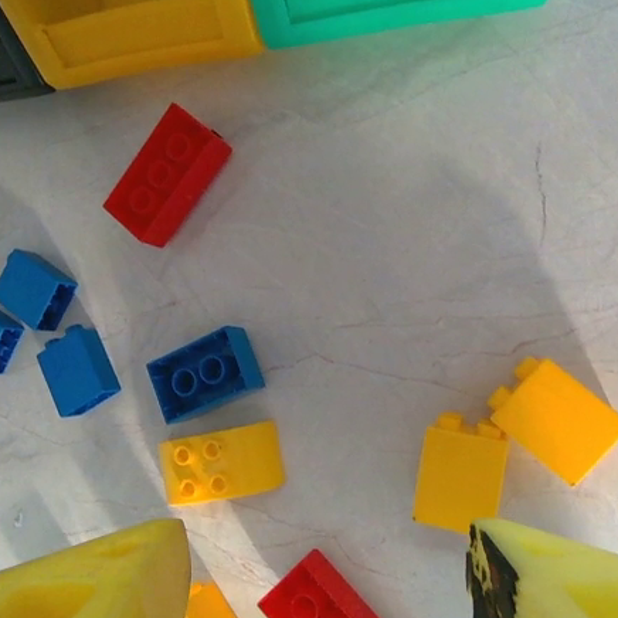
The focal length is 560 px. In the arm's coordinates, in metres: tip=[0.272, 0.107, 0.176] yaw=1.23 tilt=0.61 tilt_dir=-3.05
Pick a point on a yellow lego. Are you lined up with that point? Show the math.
Yellow lego: pixel (549, 413)
Going straight down, the gripper lands at: (422, 453)
Offset right in the picture ≈ 0.047 m
Offset up in the picture ≈ 0.016 m
Picture right, in the arm's axes = (cos(yaw), sin(yaw)) = (cos(1.23), sin(1.23)) = (0.334, 0.942)
Picture up, in the arm's axes = (-sin(yaw), cos(yaw)) = (-0.942, 0.334)
Move = offset right × picture right + offset up × picture up = 0.047 × (0.334, 0.942) + 0.016 × (-0.942, 0.334) = (0.001, 0.050) m
Target = tip + move = (0.272, 0.107) + (0.001, 0.050) = (0.273, 0.157) m
Distance to move = √(0.001² + 0.050²) = 0.050 m
Lined up (within 0.02 m)? 0.050 ≥ 0.02, so no
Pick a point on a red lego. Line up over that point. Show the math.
Red lego: pixel (184, 155)
Going straight down, the gripper lands at: (422, 453)
Offset right in the picture ≈ -0.110 m
Offset up in the picture ≈ 0.140 m
Picture right, in the arm's axes = (cos(yaw), sin(yaw)) = (cos(1.23), sin(1.23)) = (0.334, 0.942)
Picture up, in the arm's axes = (-sin(yaw), cos(yaw)) = (-0.942, 0.334)
Move = offset right × picture right + offset up × picture up = -0.110 × (0.334, 0.942) + 0.140 × (-0.942, 0.334) = (-0.169, -0.057) m
Target = tip + move = (0.272, 0.107) + (-0.169, -0.057) = (0.103, 0.050) m
Distance to move = √((-0.169)² + (-0.057)²) = 0.178 m
Already lined up (within 0.02 m)? 0.178 ≥ 0.02, so no
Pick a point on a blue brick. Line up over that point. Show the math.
Blue brick: pixel (213, 370)
Going straight down, the gripper lands at: (422, 453)
Offset right in the picture ≈ -0.100 m
Offset up in the picture ≈ 0.036 m
Picture right, in the arm's axes = (cos(yaw), sin(yaw)) = (cos(1.23), sin(1.23)) = (0.334, 0.942)
Picture up, in the arm's axes = (-sin(yaw), cos(yaw)) = (-0.942, 0.334)
Move = offset right × picture right + offset up × picture up = -0.100 × (0.334, 0.942) + 0.036 × (-0.942, 0.334) = (-0.067, -0.082) m
Target = tip + move = (0.272, 0.107) + (-0.067, -0.082) = (0.205, 0.025) m
Distance to move = √((-0.067)² + (-0.082)²) = 0.106 m
Already lined up (within 0.02 m)? 0.106 ≥ 0.02, so no
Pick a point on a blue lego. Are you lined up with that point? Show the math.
Blue lego: pixel (33, 289)
Going straight down, the gripper lands at: (422, 453)
Offset right in the picture ≈ -0.211 m
Offset up in the picture ≈ 0.082 m
Picture right, in the arm's axes = (cos(yaw), sin(yaw)) = (cos(1.23), sin(1.23)) = (0.334, 0.942)
Picture up, in the arm's axes = (-sin(yaw), cos(yaw)) = (-0.942, 0.334)
Move = offset right × picture right + offset up × picture up = -0.211 × (0.334, 0.942) + 0.082 × (-0.942, 0.334) = (-0.148, -0.171) m
Target = tip + move = (0.272, 0.107) + (-0.148, -0.171) = (0.124, -0.064) m
Distance to move = √((-0.148)² + (-0.171)²) = 0.226 m
Lined up (within 0.02 m)? 0.226 ≥ 0.02, so no
